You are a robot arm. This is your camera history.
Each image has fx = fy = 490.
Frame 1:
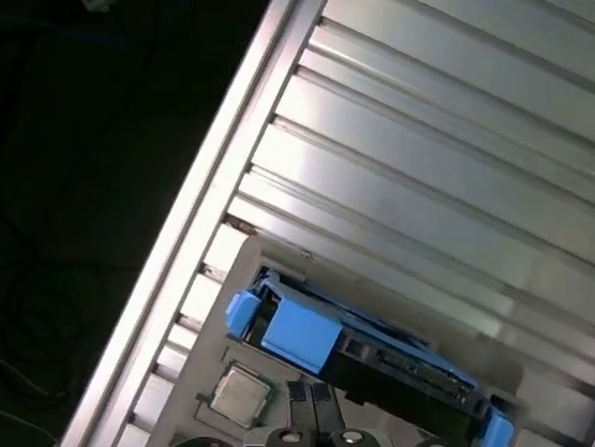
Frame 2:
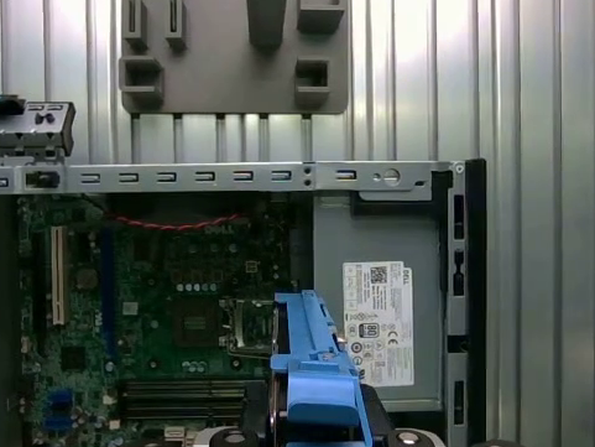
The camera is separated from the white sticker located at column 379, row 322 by 302 millimeters.
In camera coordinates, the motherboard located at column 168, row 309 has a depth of 434 millimeters.
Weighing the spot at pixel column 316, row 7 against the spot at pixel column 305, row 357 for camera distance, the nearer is the spot at pixel column 305, row 357.
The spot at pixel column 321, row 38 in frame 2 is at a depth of 446 millimeters.
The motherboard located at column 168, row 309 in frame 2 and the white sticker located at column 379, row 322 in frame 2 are 211 millimeters apart.
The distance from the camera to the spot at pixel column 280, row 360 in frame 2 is 151 millimeters.
